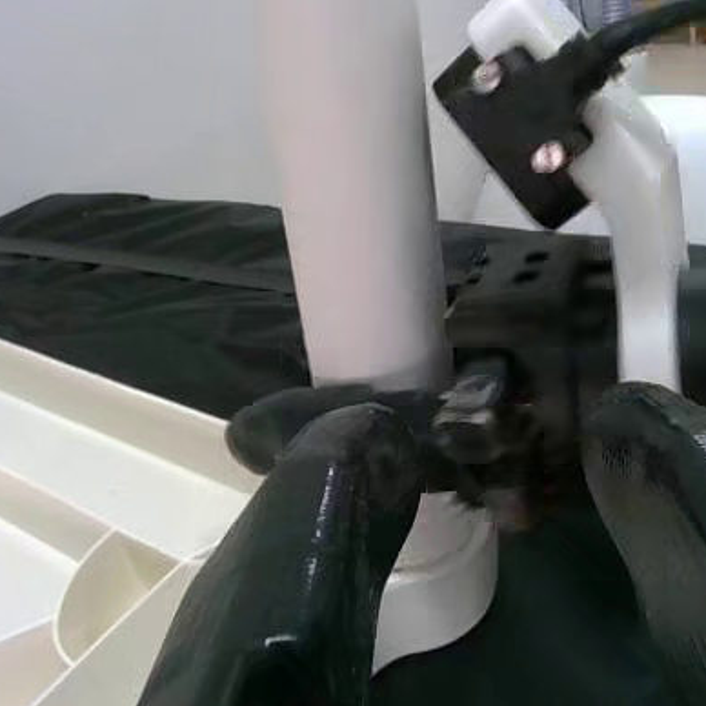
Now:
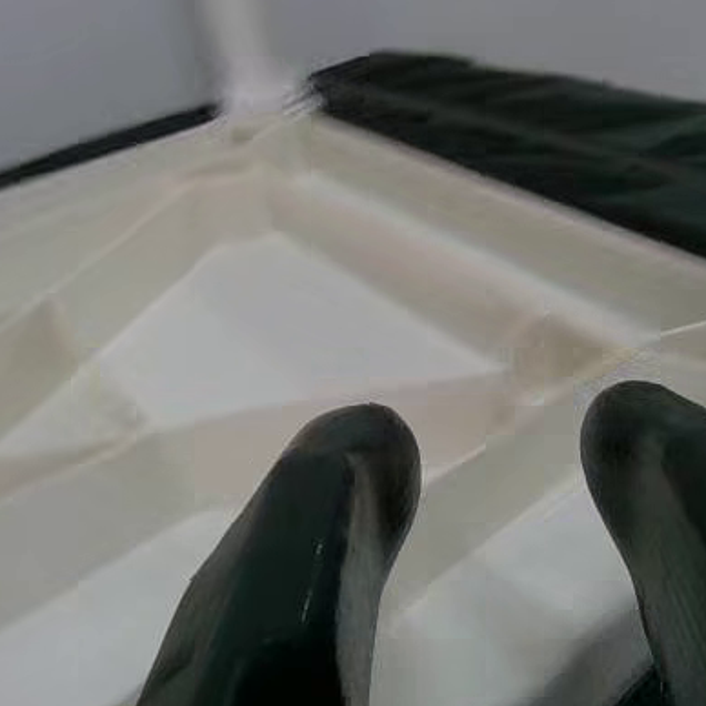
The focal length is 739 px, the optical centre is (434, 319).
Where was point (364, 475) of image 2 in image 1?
on the gripper
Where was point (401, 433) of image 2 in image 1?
on the gripper
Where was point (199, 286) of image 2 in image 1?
out of view
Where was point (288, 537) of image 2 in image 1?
on the gripper
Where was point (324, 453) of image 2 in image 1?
on the gripper
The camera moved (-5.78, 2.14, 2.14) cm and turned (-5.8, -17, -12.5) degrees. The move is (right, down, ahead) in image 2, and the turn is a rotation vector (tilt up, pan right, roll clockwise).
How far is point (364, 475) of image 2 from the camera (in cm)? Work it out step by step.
In image 1: it moves with the camera, so can't triangulate
Estimated depth ~ 8.0 cm
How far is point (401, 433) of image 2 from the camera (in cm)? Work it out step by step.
In image 1: it moves with the camera, so can't triangulate
Estimated depth ~ 9.5 cm
